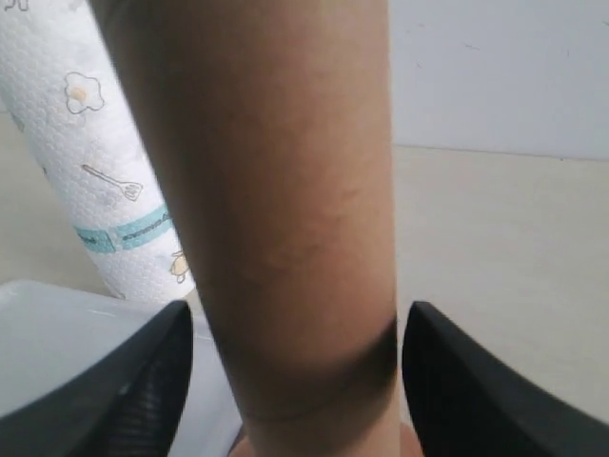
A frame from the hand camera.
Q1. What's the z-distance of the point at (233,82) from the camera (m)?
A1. About 0.071 m.

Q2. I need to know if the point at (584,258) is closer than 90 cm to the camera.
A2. yes

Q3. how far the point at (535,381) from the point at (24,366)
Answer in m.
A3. Best guess: 0.340 m.

